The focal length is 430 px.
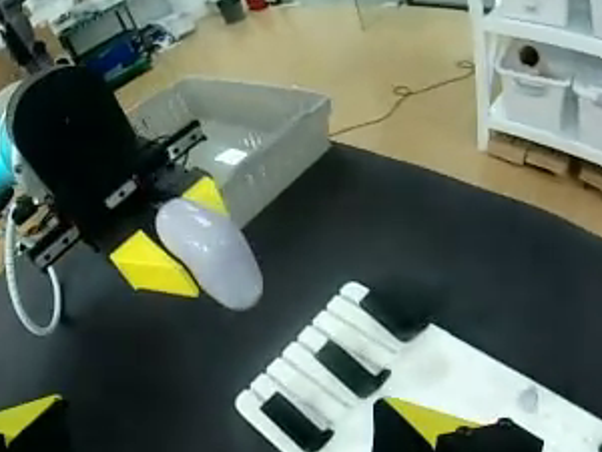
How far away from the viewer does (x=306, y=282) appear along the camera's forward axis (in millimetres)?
420

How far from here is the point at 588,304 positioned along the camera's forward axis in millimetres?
321

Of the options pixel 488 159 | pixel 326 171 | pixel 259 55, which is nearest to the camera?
pixel 326 171

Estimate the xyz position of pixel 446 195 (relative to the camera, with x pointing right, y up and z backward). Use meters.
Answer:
(0.166, 0.036, -0.464)

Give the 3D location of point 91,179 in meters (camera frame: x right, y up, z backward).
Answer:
(-0.127, 0.030, -0.237)

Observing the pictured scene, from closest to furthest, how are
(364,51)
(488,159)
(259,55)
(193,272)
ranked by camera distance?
(193,272) → (488,159) → (364,51) → (259,55)

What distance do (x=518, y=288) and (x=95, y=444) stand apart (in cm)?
42.1

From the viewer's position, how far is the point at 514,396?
28.0cm

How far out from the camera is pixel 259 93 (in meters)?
0.62

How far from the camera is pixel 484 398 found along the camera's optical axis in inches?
11.24

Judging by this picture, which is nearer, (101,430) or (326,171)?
(101,430)

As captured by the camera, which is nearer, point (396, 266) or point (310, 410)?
point (310, 410)

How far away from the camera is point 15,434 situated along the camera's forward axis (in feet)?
0.21

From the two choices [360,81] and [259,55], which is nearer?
[360,81]

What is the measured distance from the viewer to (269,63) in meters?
2.93

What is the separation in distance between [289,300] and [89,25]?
4152 mm

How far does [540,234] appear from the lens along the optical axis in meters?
0.39

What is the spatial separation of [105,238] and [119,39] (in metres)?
4.13

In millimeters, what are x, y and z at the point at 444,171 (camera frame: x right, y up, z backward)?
(591, 225, -1668)

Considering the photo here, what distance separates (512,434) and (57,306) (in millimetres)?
523

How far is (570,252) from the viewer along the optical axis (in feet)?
1.20

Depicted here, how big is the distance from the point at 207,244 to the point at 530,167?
173.3 centimetres

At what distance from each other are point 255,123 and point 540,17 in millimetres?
1214
